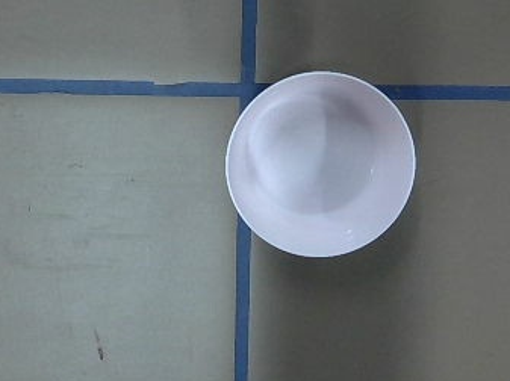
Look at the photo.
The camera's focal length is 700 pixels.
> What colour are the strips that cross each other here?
The strips are blue.
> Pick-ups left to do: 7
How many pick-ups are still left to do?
There are 7 pick-ups left to do.
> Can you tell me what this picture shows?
An empty, pale round bowl seen from above sits on a dull greyish surface crossed by strips of blue tape.
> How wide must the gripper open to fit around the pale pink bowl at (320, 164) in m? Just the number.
0.121
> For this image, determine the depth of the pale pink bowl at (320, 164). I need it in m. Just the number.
0.485
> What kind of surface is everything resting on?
It's a flat, plain greyish-beige surface with a few small marks on it.
